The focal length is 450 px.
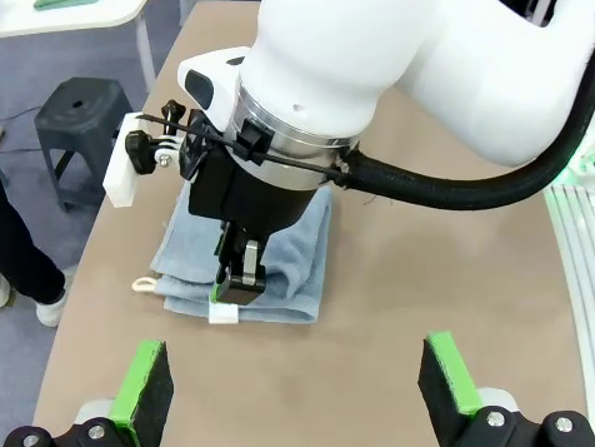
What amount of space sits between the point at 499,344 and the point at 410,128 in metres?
0.338

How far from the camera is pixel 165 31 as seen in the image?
7.503ft

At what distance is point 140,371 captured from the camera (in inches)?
4.53

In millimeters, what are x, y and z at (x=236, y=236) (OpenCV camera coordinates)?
(-45, 9, 339)

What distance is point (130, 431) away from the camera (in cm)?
9.6

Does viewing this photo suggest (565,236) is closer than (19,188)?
Yes

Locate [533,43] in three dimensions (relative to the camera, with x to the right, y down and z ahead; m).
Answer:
(0.140, -0.107, 0.230)

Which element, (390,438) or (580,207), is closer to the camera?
(390,438)

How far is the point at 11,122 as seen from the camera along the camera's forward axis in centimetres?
187.3

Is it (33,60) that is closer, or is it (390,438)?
(390,438)

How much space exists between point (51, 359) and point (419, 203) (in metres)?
0.406

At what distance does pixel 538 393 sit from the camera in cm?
42.8

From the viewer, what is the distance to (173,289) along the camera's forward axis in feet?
1.579

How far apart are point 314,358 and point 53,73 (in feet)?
7.561

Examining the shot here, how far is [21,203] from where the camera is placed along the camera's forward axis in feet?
5.298

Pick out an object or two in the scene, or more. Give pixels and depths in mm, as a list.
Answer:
- dark stool (84, 122): 1266 mm

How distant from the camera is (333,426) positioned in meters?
0.408

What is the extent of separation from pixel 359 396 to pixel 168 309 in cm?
22.0
